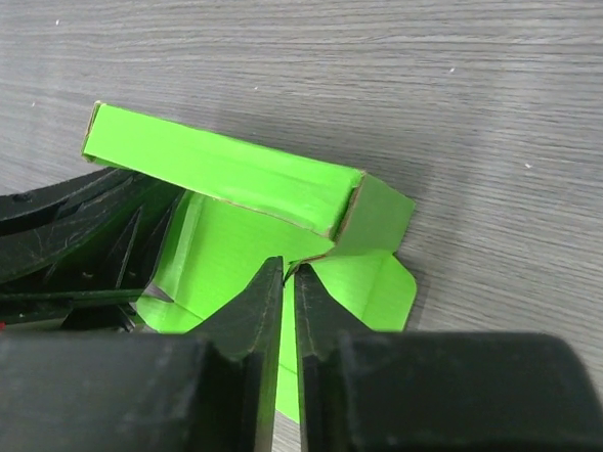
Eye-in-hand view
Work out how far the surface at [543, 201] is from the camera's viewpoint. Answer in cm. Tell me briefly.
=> Around 16.2 centimetres.
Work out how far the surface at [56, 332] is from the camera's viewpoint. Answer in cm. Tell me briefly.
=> Around 3.5 centimetres.
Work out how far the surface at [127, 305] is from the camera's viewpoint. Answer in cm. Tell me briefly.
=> Around 22.2 centimetres.
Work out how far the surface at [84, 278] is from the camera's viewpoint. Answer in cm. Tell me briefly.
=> Around 19.4 centimetres.
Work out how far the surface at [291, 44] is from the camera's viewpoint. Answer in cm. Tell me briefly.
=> Around 21.6 centimetres.
